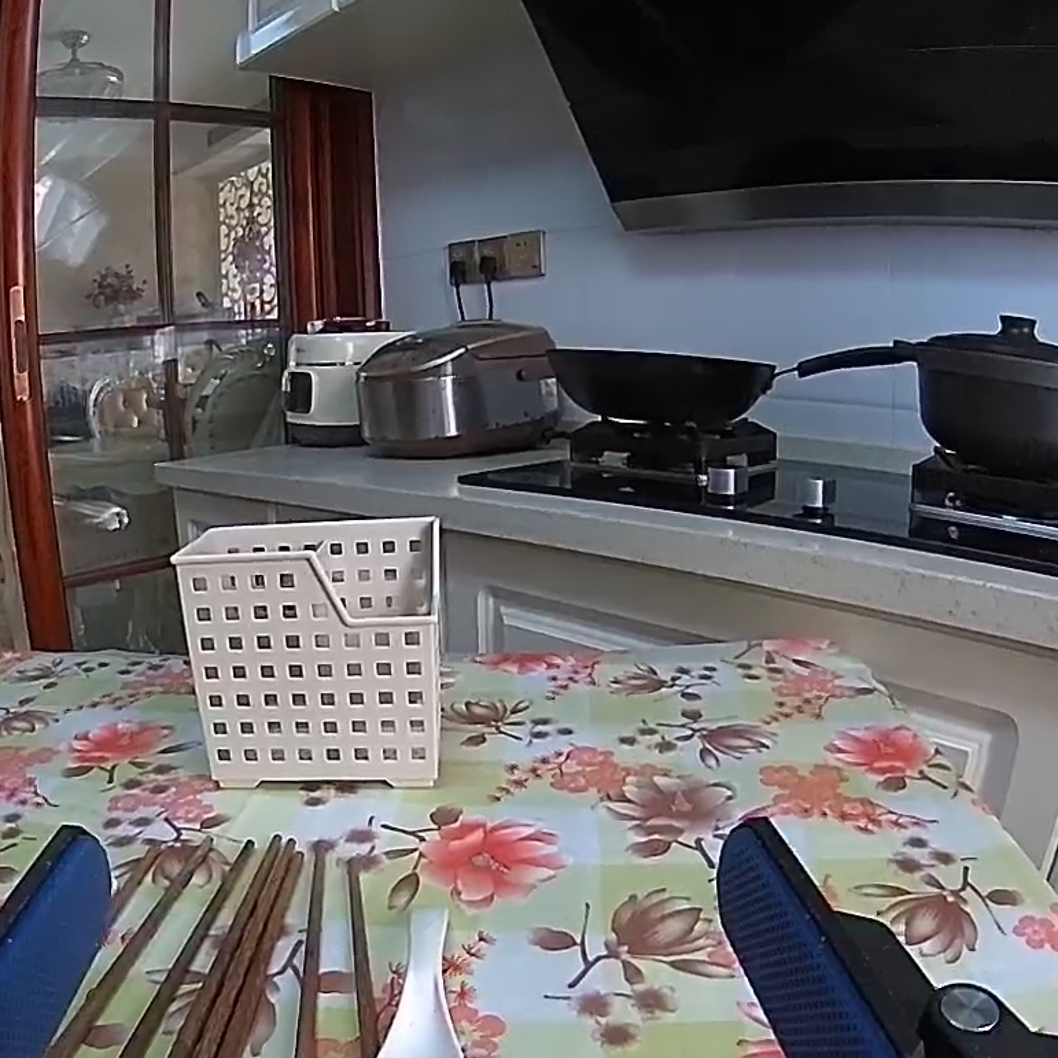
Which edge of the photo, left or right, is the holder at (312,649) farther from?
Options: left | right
right
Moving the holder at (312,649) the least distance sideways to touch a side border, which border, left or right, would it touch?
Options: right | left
left
